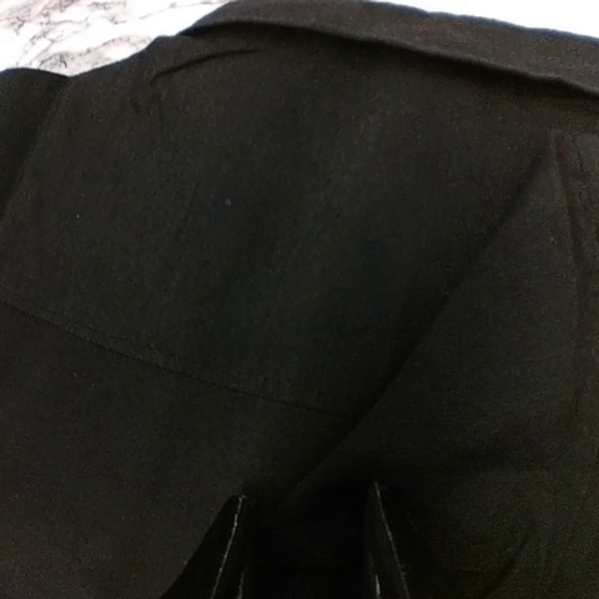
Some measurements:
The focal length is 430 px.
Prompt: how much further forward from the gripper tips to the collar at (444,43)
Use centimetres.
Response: The collar at (444,43) is 6.7 centimetres ahead.

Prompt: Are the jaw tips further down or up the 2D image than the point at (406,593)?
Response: In the 2D image, the jaw tips appear further up.

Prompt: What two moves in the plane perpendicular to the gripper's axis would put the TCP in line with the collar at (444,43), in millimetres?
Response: Shift 43 millimetres right and 108 millimetres up.

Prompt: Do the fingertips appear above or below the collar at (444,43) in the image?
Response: In the image, the fingertips are below the collar at (444,43).

